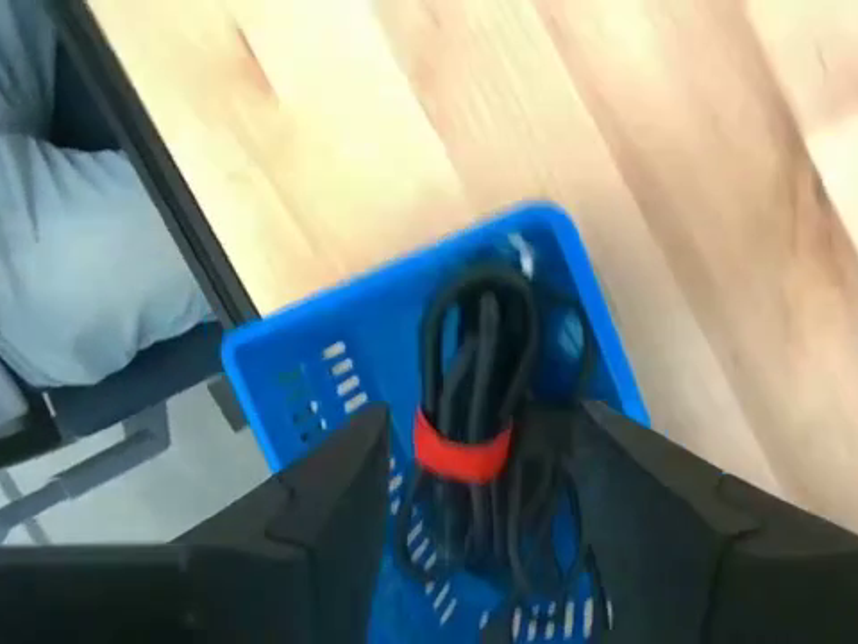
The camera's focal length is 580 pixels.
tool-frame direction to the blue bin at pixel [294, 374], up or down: down
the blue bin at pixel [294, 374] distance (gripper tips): 102 mm
